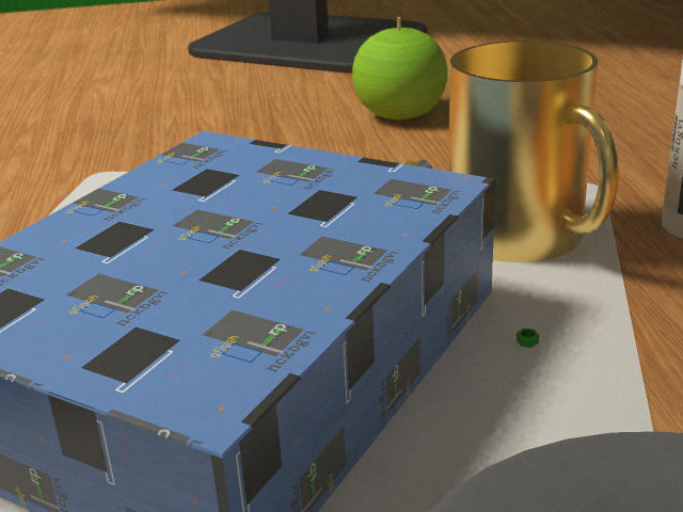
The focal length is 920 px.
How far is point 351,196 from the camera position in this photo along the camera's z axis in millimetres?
462

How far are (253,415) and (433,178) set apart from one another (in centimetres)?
20.8

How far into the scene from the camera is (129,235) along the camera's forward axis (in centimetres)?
43.5

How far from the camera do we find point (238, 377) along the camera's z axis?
32.9 centimetres

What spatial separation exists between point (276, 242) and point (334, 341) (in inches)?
3.46

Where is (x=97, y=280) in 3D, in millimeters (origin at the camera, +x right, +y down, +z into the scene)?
(-106, 10, 397)

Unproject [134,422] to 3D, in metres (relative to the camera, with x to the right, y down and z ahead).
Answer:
(-0.070, 0.056, 0.308)

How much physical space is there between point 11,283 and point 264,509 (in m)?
0.159

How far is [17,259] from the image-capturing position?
1.371ft

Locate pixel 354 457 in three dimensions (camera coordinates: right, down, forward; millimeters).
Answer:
(6, 84, 384)

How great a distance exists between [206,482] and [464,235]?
200 millimetres

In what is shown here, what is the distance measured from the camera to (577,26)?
99.5cm

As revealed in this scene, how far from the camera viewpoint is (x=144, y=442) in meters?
0.309

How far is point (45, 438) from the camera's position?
34.0 centimetres

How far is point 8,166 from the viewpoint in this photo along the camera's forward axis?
2.324ft

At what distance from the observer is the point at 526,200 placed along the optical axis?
0.517 metres
